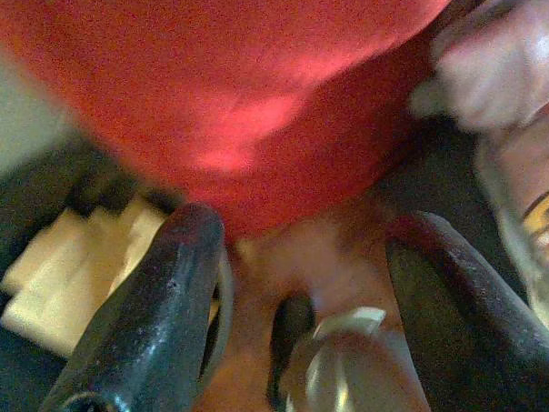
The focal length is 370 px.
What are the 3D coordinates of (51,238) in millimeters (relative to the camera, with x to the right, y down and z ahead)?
(-273, 40, 448)

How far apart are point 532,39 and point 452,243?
8.65 inches

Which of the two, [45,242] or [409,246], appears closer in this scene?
[409,246]

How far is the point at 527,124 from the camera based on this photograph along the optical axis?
0.285 meters

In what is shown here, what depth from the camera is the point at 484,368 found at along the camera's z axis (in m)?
0.060

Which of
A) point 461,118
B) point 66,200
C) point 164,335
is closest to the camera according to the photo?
point 164,335

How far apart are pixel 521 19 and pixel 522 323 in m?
0.240

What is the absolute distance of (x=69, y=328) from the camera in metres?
0.461

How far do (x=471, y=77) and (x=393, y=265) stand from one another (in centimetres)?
20.6

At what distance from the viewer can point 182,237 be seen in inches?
3.07

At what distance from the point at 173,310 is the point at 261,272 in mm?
593

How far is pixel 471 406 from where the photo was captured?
6.3 cm

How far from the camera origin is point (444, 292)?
2.76 inches

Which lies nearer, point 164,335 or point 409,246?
point 164,335

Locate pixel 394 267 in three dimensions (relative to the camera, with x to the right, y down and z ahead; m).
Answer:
(0.032, 0.017, 0.098)

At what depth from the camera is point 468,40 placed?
0.801ft

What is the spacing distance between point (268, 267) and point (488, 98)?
46.2cm

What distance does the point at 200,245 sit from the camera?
7.9 centimetres

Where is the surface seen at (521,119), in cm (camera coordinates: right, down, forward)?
(18.5, -6.5, 27.2)

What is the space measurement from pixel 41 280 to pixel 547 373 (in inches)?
20.08

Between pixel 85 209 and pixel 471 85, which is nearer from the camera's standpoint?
pixel 471 85

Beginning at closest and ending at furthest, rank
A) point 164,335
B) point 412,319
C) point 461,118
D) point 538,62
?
point 164,335 → point 412,319 → point 538,62 → point 461,118

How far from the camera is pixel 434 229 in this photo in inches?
3.37
